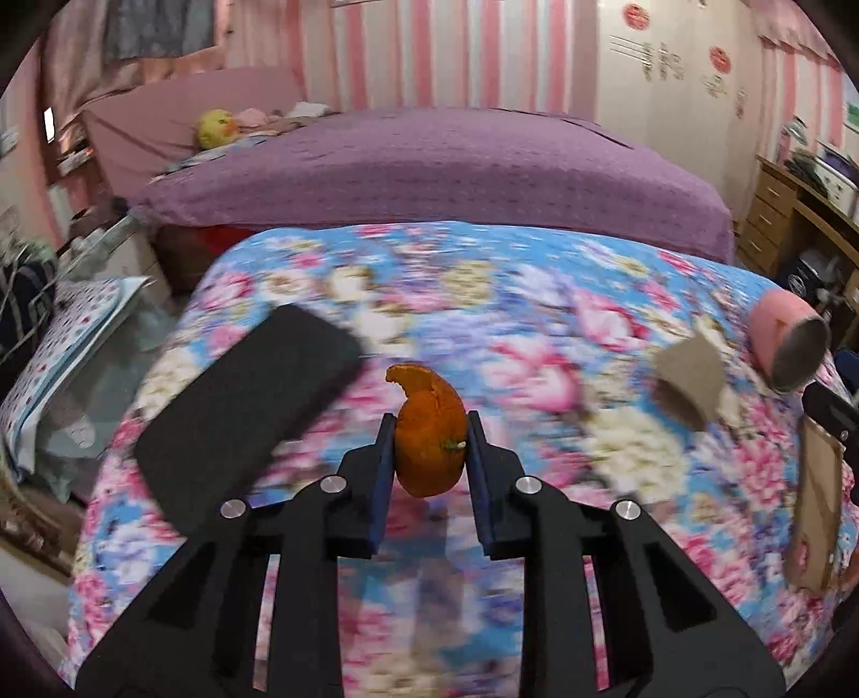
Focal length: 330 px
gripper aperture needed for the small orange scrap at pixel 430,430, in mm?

Around 22 mm, I'd say.

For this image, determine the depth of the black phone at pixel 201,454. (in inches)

Depth: 5.2 in.

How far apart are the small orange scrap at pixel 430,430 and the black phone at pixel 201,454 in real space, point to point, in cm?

The distance is about 12.6 cm.

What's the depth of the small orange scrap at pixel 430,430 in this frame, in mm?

That's 98 mm.

